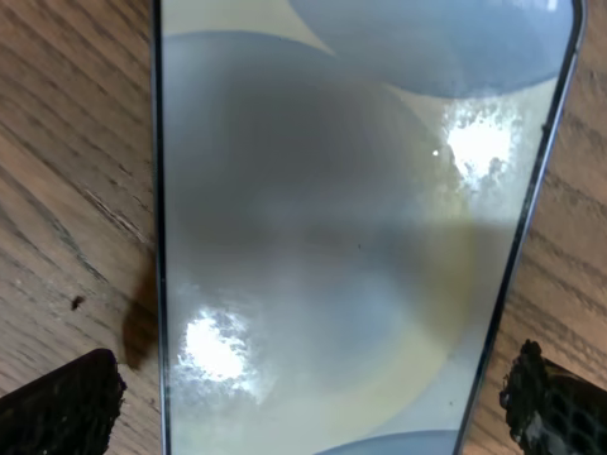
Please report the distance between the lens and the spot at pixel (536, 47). 7.8 cm
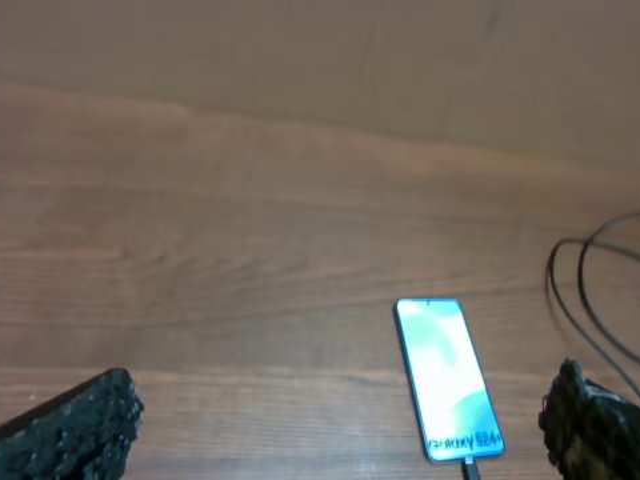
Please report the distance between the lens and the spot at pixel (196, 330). 40.4 cm
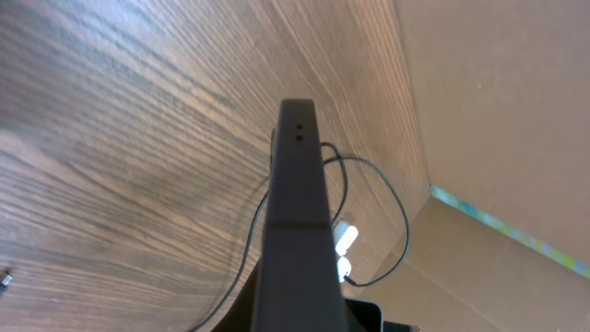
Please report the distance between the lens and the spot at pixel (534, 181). 52.3 cm
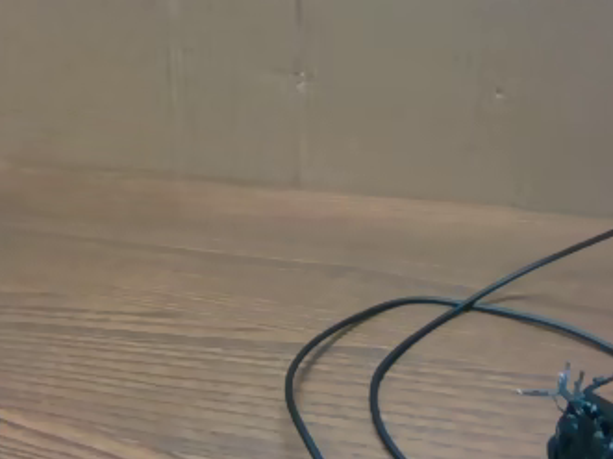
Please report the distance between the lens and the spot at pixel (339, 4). 56.4 cm
